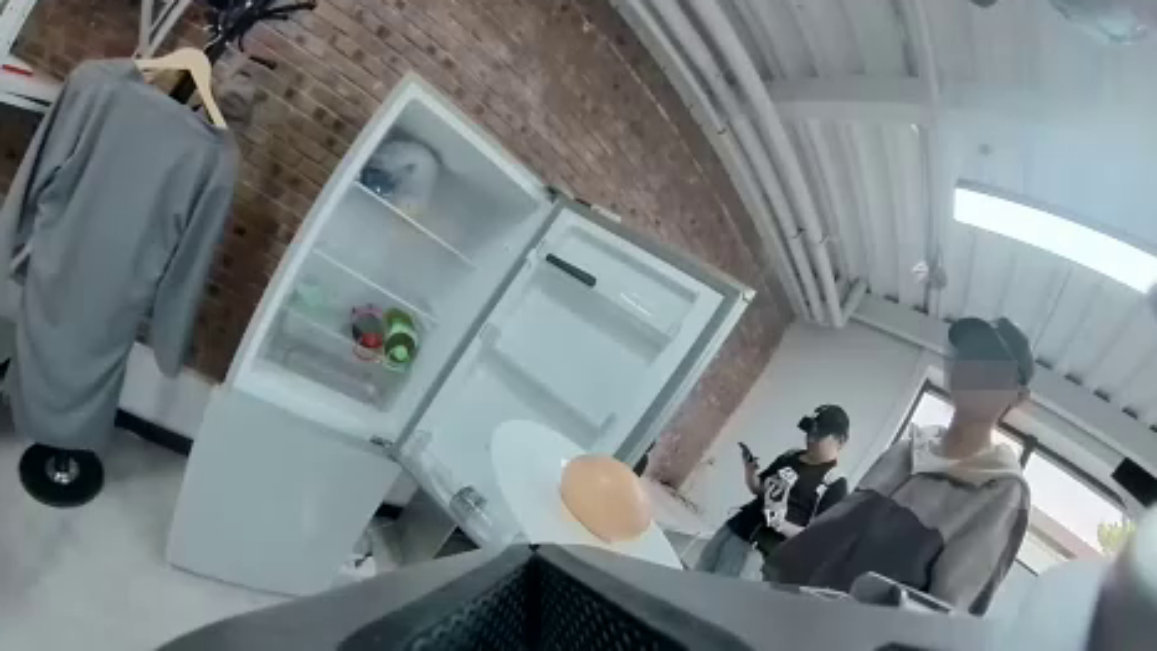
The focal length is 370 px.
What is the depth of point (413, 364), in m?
1.073
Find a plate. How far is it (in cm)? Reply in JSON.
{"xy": [522, 465], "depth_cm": 20.1}
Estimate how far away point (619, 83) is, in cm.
140.5
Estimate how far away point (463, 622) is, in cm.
7.3
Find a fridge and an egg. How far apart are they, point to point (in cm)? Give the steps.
Fridge: at (368, 324), depth ≈ 95.5 cm
Egg: at (602, 498), depth ≈ 19.9 cm
Difference across the image ≈ 52.3 cm
Depth difference = 95.5 - 19.9 = 75.6 cm
Distance = √(difference across the image² + depth difference²) = √(52.3² + 75.6²) = 91.9 cm
